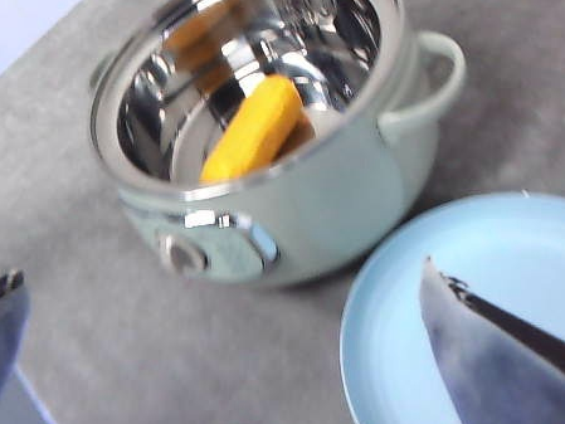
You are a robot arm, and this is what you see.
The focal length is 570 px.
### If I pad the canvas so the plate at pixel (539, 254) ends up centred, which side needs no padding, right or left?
left

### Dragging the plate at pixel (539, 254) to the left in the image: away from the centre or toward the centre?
toward the centre

